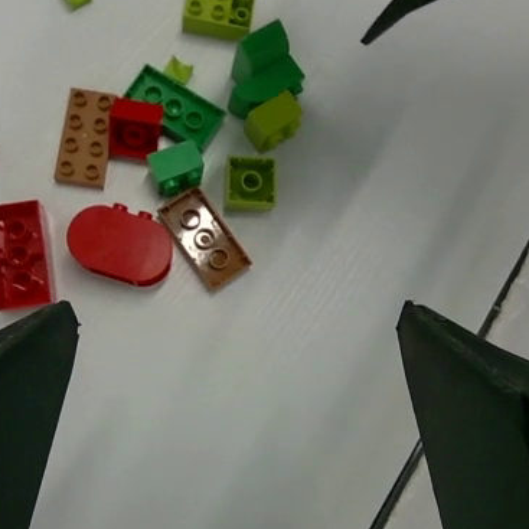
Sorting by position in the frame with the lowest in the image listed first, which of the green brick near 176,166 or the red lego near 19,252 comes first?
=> the red lego
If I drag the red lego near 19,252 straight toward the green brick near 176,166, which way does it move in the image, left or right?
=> right
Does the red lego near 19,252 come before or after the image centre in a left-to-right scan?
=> before
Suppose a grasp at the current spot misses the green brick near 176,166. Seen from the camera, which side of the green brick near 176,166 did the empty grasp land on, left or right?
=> right
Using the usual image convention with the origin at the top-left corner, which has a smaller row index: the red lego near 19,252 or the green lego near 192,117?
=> the green lego
